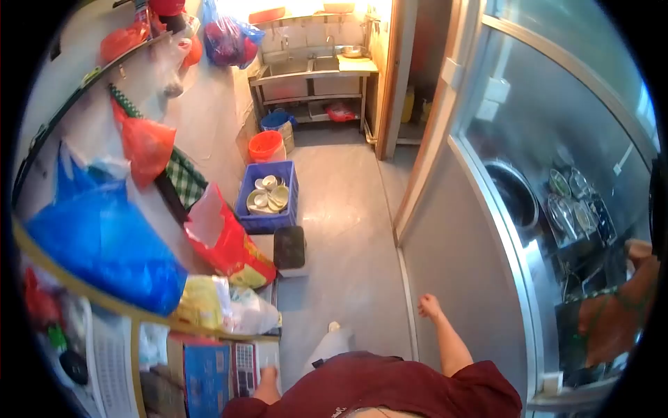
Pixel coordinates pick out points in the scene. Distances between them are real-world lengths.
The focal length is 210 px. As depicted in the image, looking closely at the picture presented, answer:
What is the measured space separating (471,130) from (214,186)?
1176 mm

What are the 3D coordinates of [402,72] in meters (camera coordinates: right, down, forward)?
(0.444, -0.954, 1.248)

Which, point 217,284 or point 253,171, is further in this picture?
point 253,171

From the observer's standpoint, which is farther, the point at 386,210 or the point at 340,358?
the point at 386,210

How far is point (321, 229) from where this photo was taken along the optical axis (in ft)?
5.512

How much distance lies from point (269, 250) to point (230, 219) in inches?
24.53

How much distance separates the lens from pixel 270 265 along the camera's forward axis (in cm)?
120.4

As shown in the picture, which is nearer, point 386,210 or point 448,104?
point 448,104

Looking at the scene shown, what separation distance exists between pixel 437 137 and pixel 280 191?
4.221ft

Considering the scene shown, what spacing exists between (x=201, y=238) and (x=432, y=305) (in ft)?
2.761

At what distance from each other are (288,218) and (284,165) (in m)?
0.687

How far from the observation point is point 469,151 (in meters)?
0.647

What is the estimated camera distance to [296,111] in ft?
6.983

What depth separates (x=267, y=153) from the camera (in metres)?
1.724

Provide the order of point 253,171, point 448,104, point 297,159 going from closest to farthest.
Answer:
point 448,104
point 253,171
point 297,159

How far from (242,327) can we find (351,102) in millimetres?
2172

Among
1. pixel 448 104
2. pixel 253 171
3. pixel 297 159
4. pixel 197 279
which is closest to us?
pixel 197 279

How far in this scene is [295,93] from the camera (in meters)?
1.943

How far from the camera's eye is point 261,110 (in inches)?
76.23

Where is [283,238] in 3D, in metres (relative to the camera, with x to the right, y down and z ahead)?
(-0.382, 0.212, 1.415)

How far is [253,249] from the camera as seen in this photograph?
1.010 meters

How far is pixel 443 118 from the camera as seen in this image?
718 mm

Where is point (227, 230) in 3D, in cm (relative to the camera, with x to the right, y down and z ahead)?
(-42.1, 8.8, 72.7)
